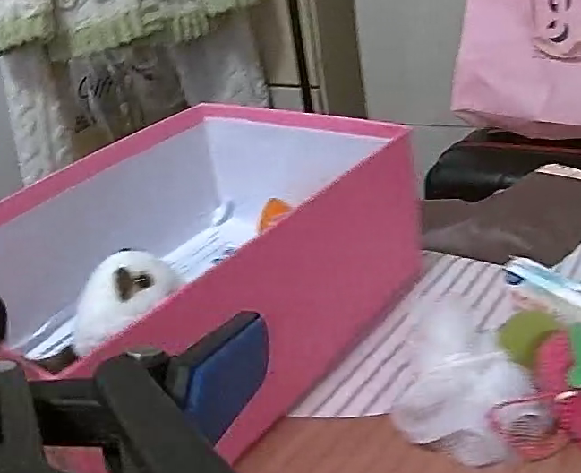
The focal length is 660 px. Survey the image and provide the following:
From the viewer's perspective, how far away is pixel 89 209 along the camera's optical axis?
1.599 feet

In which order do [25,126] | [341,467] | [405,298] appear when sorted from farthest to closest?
[25,126] → [405,298] → [341,467]

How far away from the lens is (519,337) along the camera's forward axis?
34.4cm

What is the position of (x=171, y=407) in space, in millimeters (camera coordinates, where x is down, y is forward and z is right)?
(23, 87, -17)

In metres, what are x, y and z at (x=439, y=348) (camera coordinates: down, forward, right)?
(0.058, 0.330, 0.074)

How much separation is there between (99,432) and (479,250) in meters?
0.50

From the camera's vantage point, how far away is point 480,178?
0.96 metres

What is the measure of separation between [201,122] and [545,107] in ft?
1.87

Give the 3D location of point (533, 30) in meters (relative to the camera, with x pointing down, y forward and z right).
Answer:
(-0.305, 0.912, 0.355)

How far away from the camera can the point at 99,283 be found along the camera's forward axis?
0.39m

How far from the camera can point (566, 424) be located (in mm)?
298

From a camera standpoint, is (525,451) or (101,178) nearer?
(525,451)

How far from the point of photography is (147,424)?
8.2 cm

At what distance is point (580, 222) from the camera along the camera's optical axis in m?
0.55

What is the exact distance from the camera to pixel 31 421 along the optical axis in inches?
3.10

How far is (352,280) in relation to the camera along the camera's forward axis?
0.41m

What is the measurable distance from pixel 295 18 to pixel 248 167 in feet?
1.74

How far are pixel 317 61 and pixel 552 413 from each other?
1209mm

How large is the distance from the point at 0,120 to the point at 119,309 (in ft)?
5.01

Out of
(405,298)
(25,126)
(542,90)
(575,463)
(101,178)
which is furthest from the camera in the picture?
(25,126)

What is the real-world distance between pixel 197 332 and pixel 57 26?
0.98 m

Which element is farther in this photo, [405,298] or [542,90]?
[542,90]

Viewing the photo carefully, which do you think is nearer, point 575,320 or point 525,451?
point 525,451
